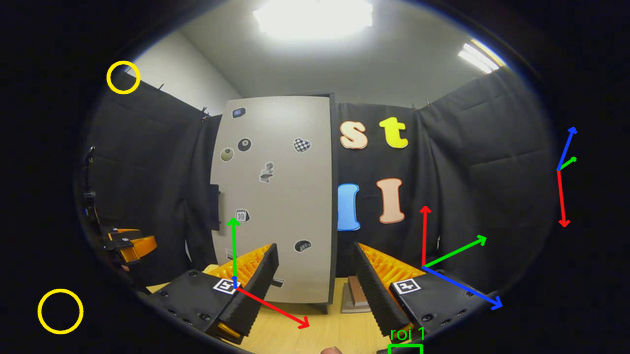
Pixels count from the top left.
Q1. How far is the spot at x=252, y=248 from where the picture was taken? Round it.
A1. 33 centimetres

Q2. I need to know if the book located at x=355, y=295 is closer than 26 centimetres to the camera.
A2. Nope

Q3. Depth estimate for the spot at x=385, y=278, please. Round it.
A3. 8 centimetres

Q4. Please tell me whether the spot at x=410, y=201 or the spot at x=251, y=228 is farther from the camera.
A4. The spot at x=410, y=201

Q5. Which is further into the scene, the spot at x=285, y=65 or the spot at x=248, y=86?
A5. The spot at x=248, y=86

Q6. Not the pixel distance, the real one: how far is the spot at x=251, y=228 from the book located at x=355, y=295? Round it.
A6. 56 centimetres

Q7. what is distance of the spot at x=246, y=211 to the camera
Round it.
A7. 35 centimetres

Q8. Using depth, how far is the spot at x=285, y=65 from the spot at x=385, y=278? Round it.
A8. 242 centimetres

